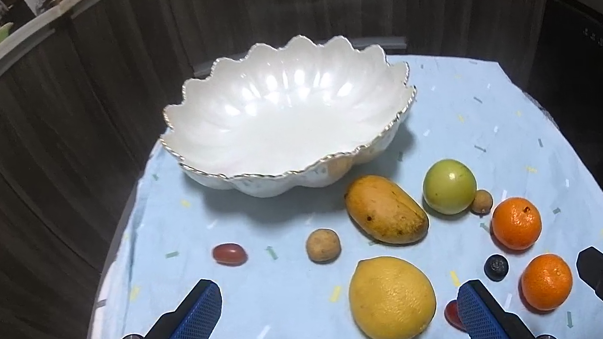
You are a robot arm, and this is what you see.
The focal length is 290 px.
(1) To slide the green apple toward the centre of the photo, which side of it should I push, right or left?
Solution: Right.
(2) Sorting by position in the frame with the lowest in the image listed first, which of the lemon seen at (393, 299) or the green apple comes first?
Solution: The lemon.
(3) If the items were numbered upward starting from the bottom of the picture, which of the lemon or the mango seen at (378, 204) gets the smaller number?
Solution: The lemon.
